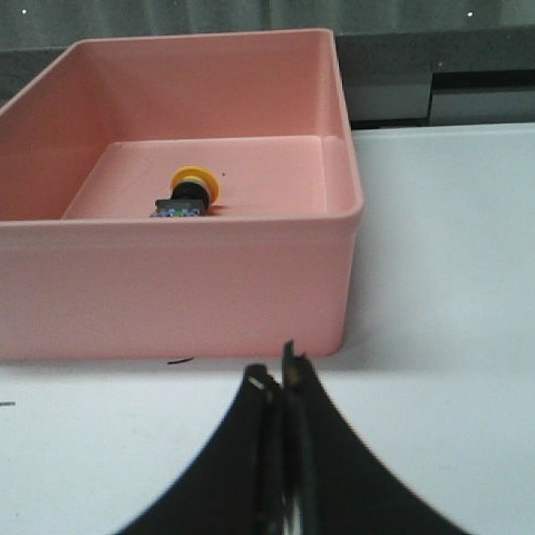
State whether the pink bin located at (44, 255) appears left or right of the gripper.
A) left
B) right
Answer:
A)
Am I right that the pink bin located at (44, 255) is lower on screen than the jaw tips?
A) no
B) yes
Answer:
A)
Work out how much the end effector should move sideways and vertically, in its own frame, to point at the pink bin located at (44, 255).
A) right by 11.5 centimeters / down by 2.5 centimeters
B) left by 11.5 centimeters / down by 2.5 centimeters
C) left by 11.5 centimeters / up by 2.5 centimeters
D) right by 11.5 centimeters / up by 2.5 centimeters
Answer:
B)
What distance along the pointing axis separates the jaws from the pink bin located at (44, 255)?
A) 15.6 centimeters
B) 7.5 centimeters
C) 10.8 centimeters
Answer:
A)
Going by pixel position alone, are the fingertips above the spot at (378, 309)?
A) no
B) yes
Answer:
A)
